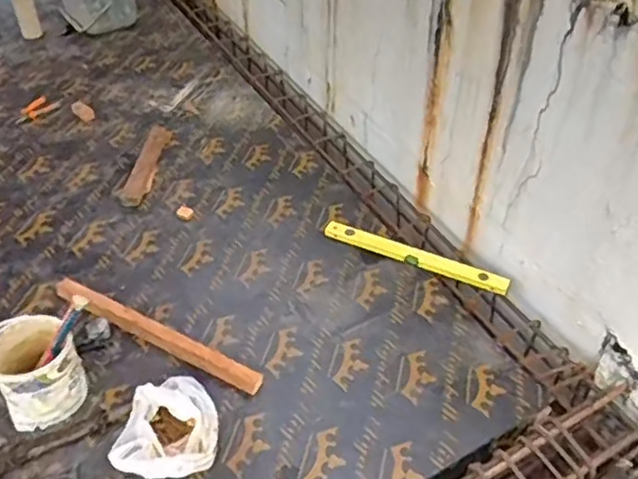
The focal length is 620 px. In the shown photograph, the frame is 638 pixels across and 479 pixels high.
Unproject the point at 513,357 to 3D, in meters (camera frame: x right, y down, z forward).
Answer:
(0.550, 0.334, 1.734)

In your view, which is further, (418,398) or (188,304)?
(188,304)

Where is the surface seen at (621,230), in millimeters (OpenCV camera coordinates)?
(725, -22, 1445)

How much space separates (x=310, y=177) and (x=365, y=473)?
1172mm

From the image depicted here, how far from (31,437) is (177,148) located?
4.099 feet

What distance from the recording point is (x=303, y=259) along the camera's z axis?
6.523 ft

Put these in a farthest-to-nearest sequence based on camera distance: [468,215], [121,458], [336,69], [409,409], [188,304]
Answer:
[336,69]
[468,215]
[188,304]
[409,409]
[121,458]

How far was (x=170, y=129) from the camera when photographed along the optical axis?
8.418 ft

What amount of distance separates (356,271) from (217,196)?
0.621 m

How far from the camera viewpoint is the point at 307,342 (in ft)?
5.685

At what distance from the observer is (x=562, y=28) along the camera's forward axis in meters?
1.397

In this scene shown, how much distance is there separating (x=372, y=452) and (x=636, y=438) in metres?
0.671

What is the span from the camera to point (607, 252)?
1515 millimetres

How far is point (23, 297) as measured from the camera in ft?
6.174

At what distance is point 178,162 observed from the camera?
2.390 meters

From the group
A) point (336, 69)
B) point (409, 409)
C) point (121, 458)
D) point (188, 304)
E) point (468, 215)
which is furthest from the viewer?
point (336, 69)

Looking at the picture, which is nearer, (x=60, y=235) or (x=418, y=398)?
(x=418, y=398)

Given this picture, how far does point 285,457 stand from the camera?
146.9cm

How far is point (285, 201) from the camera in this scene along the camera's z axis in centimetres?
221.1

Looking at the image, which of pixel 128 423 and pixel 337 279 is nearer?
pixel 128 423

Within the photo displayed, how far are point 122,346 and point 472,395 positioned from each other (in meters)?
0.931

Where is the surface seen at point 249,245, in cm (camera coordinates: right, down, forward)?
(-22.4, 2.0, 204.5)

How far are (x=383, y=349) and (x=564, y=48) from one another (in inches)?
35.26
